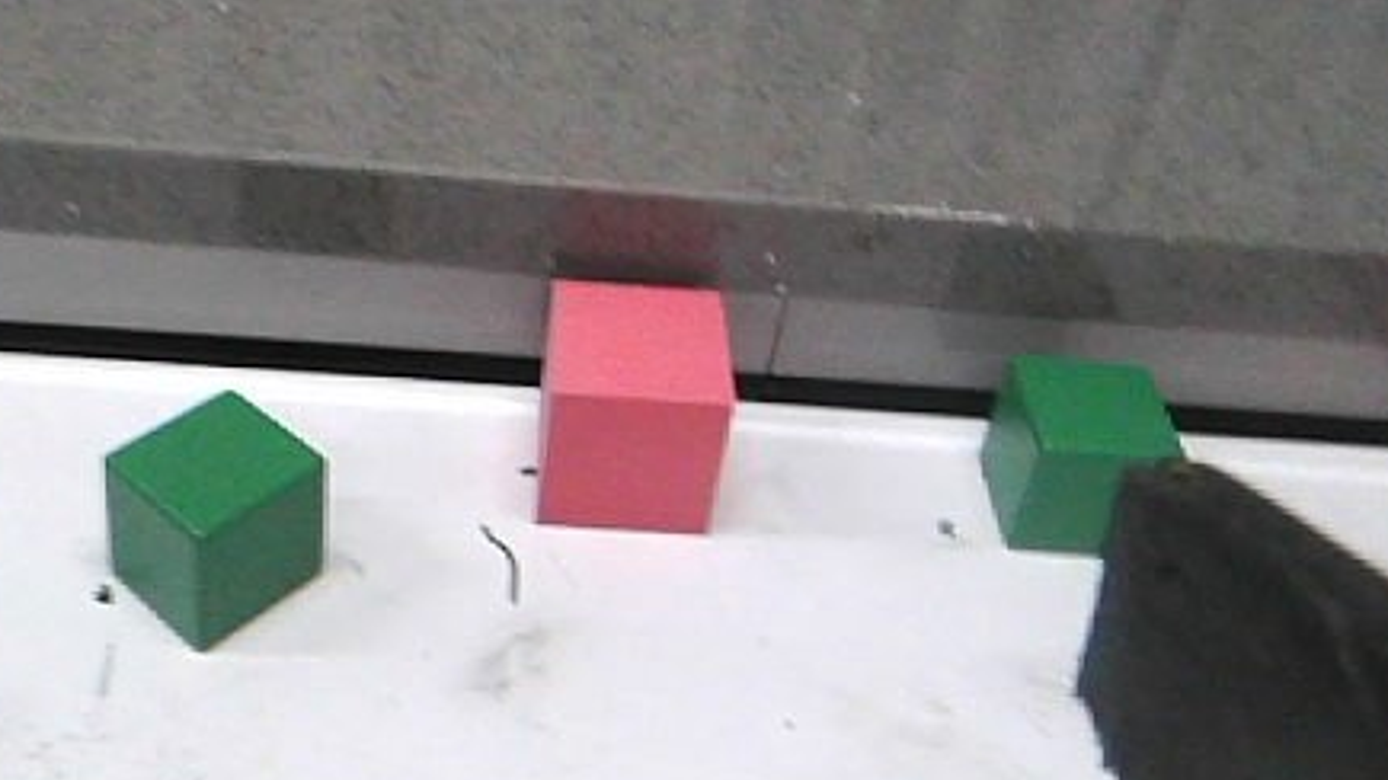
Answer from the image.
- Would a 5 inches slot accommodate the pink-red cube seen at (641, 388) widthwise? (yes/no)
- yes
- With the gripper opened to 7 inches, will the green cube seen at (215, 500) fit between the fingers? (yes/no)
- yes
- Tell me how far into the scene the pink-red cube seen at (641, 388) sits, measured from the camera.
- 19.5 inches
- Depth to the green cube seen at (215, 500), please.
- 17.9 inches
